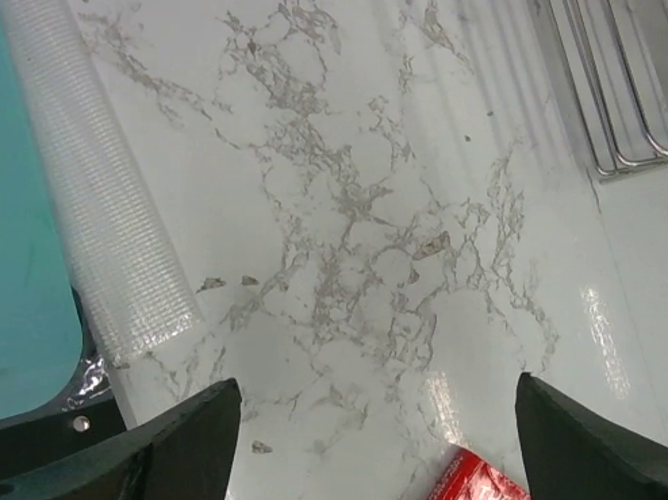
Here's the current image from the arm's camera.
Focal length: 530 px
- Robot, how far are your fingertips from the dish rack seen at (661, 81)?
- Roughly 19.9 cm.
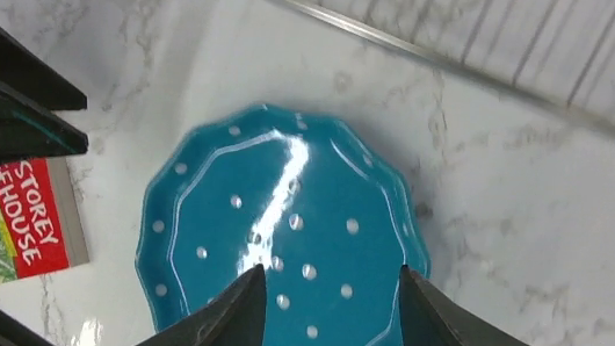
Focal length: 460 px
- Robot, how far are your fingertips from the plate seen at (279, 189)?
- Roughly 15.6 cm.
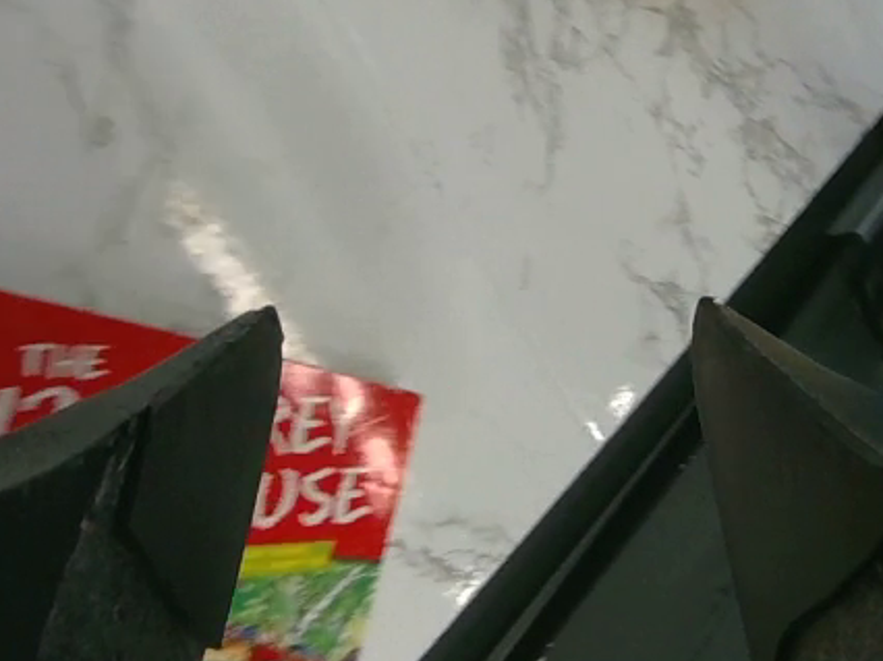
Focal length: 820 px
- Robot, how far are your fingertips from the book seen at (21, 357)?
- Roughly 12.2 cm.
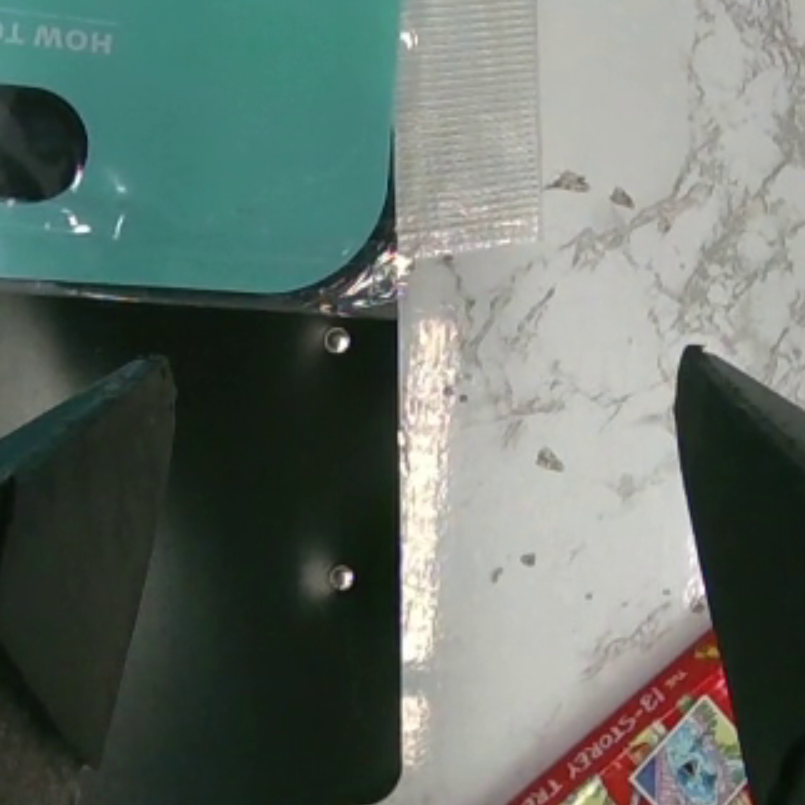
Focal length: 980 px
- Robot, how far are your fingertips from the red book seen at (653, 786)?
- Roughly 25.0 cm.
